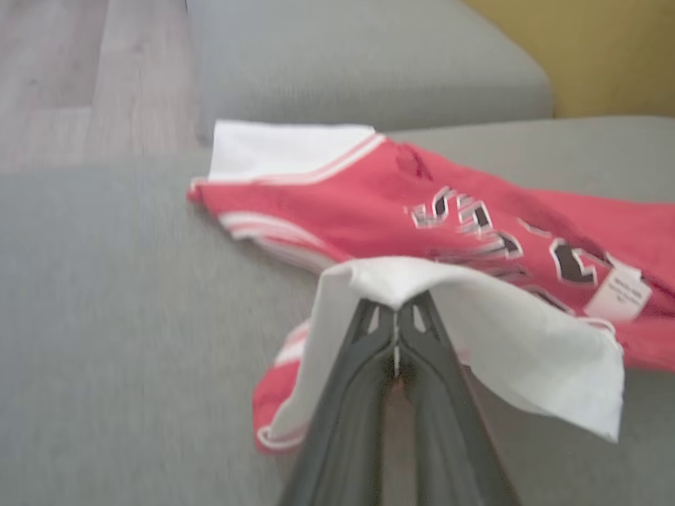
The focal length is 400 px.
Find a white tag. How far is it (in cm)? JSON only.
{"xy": [617, 303], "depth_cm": 24.2}
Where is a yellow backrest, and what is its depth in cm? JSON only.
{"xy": [635, 11], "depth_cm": 60.8}
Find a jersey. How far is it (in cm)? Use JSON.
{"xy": [337, 194], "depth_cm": 25.7}
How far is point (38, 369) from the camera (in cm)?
19.0
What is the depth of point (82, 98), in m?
0.985
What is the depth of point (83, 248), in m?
0.245
